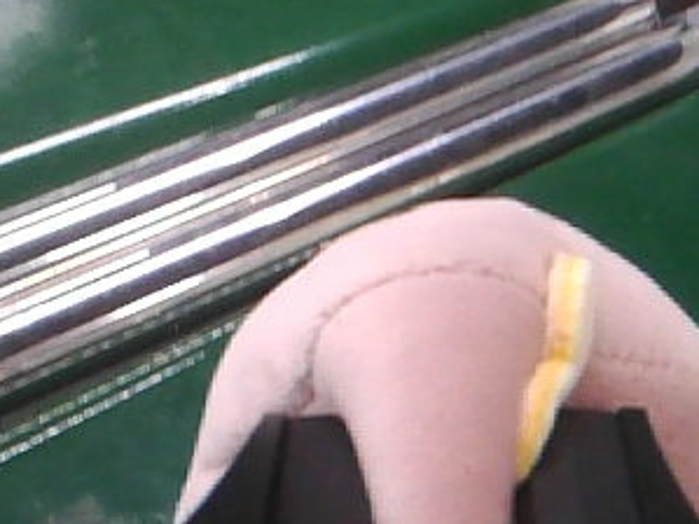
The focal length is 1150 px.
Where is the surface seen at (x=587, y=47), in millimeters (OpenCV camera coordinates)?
(103, -92, 489)

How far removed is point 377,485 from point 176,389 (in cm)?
27.5

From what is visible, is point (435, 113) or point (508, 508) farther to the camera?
point (435, 113)

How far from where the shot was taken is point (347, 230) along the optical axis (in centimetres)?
43.2

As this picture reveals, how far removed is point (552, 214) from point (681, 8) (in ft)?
0.495

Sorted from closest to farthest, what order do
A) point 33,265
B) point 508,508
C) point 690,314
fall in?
point 508,508
point 690,314
point 33,265

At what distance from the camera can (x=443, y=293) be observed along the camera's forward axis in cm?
11.5

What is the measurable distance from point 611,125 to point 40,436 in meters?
0.250

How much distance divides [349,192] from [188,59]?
108 millimetres

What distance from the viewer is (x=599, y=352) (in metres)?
0.117

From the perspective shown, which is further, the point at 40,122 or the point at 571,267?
the point at 40,122

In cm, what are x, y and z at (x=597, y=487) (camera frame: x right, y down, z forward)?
(2.1, 1.9, 9.8)

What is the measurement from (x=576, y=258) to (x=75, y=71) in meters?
0.401

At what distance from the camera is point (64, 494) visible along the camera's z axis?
34.4cm

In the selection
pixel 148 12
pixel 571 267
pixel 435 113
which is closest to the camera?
pixel 571 267

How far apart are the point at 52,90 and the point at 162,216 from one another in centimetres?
9.0

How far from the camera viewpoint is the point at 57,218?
0.432m

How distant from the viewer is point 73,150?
0.458 metres

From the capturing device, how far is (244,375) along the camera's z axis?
0.413 feet

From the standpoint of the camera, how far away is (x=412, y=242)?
12.3 cm

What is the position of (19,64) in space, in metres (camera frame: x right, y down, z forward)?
(-0.136, -0.083, 0.493)

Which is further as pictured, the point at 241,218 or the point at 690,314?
the point at 241,218

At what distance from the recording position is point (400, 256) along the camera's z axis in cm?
12.1
